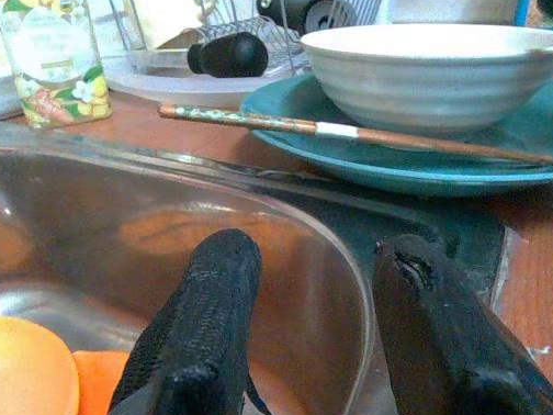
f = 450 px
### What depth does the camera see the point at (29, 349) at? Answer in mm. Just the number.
326

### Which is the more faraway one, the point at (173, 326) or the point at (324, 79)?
point at (324, 79)

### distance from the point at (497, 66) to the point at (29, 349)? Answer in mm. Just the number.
358

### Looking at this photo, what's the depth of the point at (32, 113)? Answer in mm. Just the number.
389

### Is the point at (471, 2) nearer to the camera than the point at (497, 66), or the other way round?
point at (497, 66)

